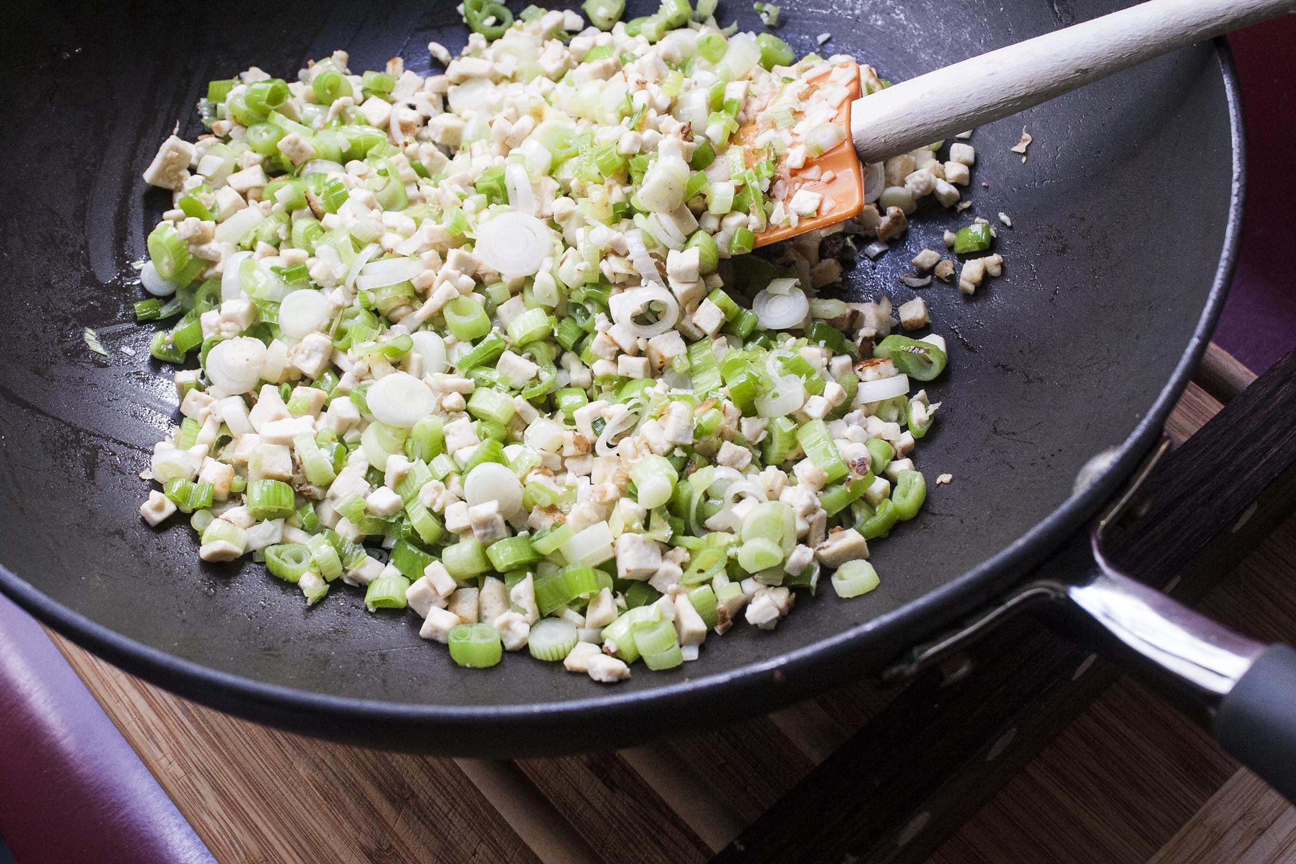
Any idea how wide the orange spatula head near <817, 169> is? No need to be exact.

Around 2 in.

Wider than 0.4 in? I mean the white onion ring near <515, 244>. (yes/no)

Yes.

